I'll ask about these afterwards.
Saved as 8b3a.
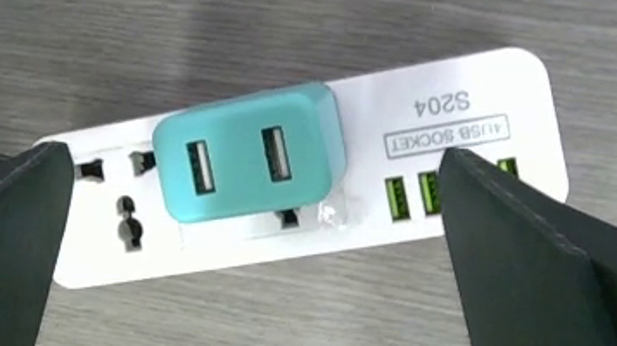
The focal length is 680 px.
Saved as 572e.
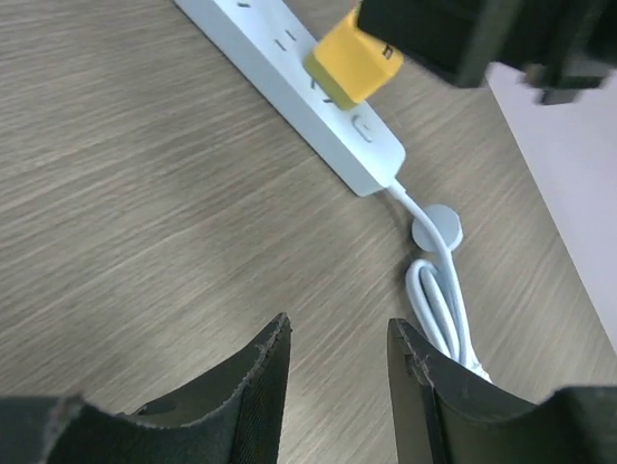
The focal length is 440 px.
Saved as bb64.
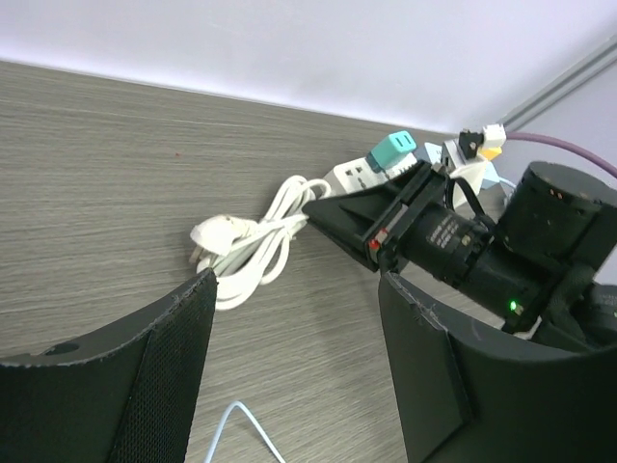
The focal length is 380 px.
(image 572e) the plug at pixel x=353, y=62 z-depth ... 0.25 meters
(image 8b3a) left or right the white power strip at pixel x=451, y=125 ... right
